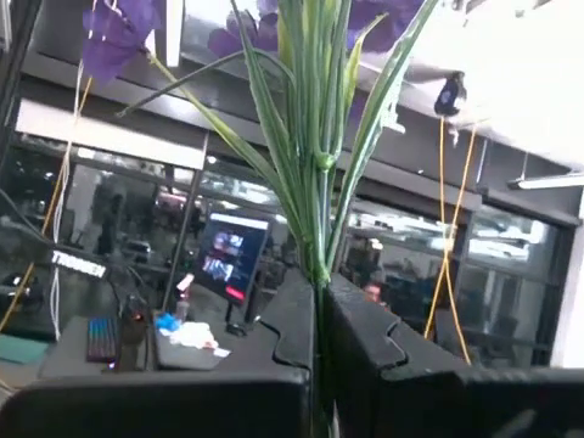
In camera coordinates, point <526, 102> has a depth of 338.6 cm.
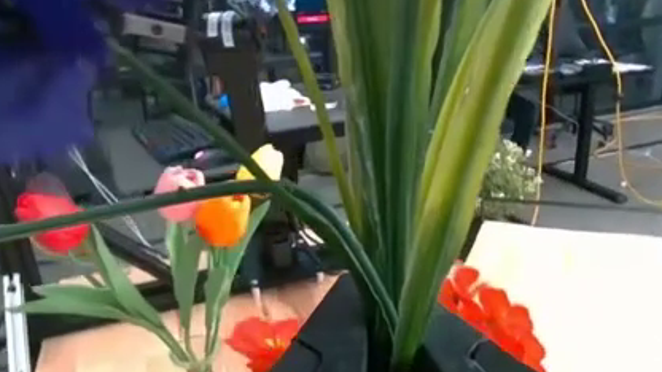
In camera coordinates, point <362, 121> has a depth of 8.8 cm.
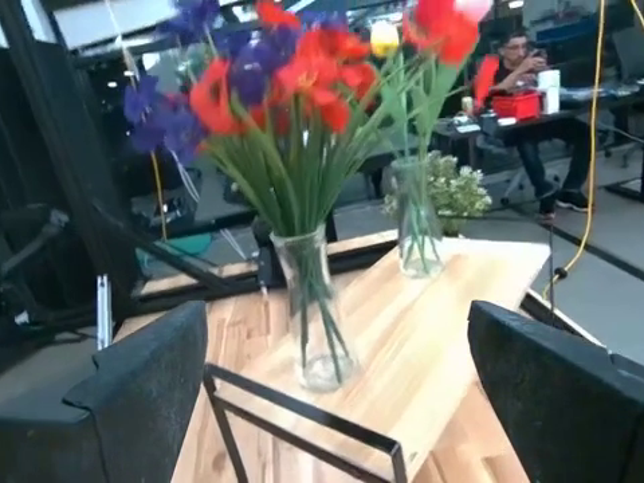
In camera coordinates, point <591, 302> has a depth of 210.0 cm.
